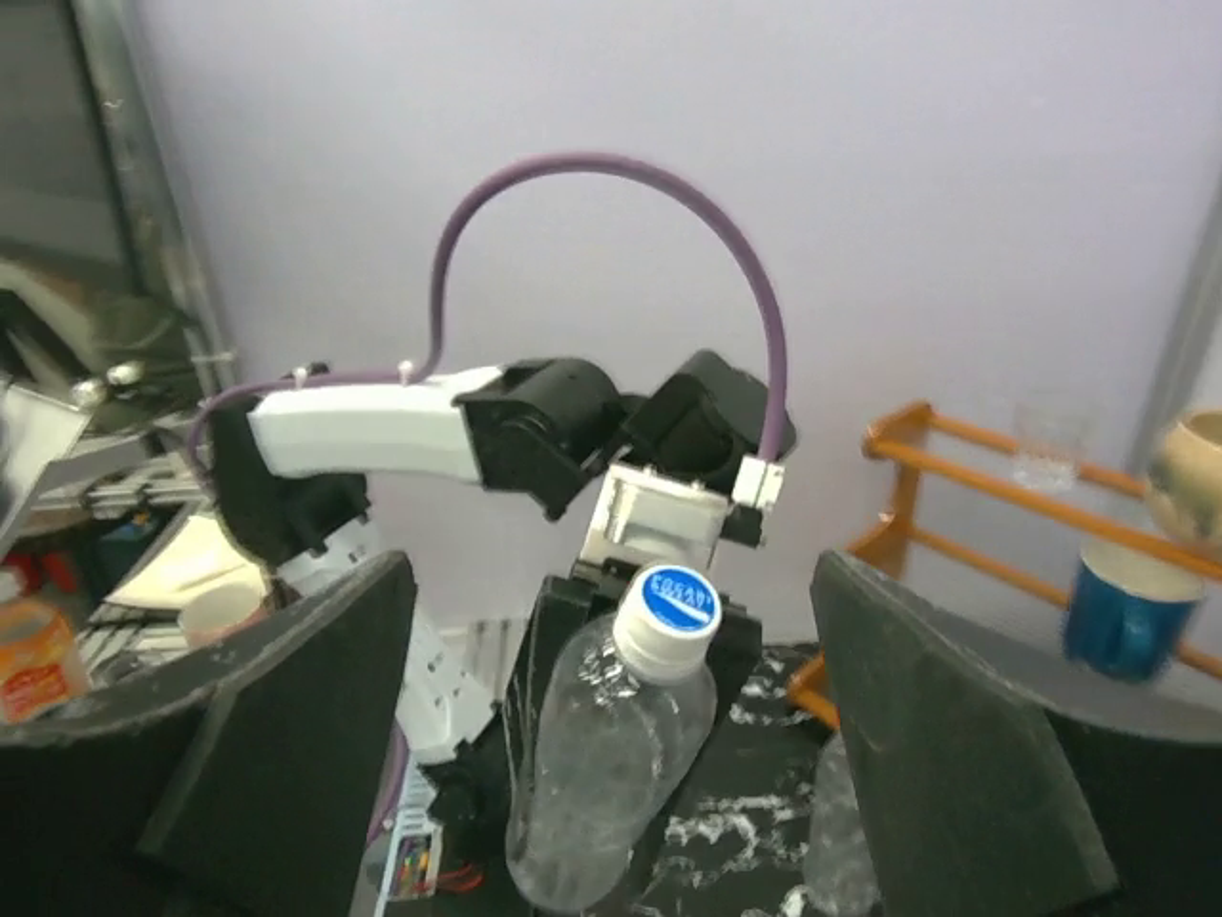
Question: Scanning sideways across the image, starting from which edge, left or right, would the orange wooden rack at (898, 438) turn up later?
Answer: Left.

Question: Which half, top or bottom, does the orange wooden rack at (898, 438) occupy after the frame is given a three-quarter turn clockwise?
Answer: Top.

